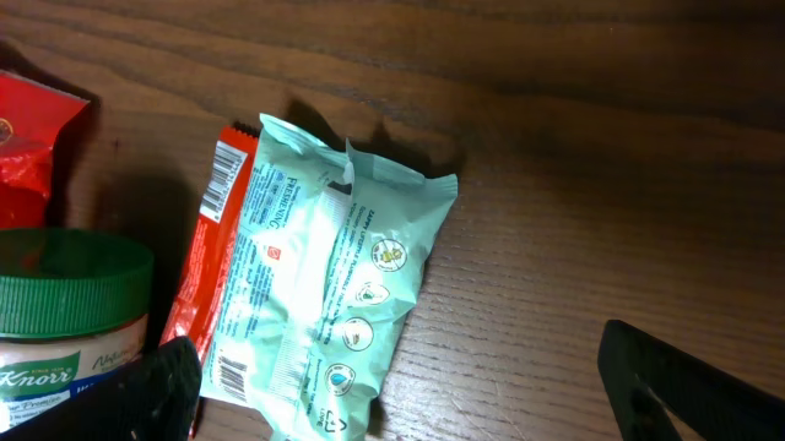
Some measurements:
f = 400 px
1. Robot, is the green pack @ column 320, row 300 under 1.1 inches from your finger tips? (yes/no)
No.
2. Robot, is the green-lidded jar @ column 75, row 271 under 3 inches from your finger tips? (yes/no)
No.
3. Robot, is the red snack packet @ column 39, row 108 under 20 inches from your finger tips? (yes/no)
Yes.
